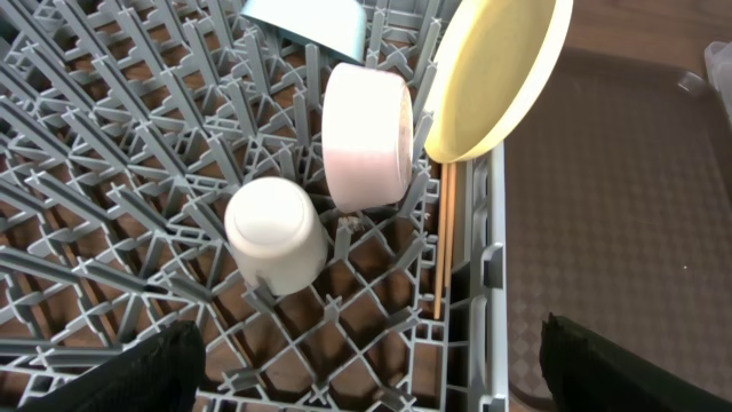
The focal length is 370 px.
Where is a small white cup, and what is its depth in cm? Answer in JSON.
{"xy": [276, 232], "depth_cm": 23.0}
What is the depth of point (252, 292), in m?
0.271
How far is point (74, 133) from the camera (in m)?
0.355
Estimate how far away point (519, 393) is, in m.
0.311
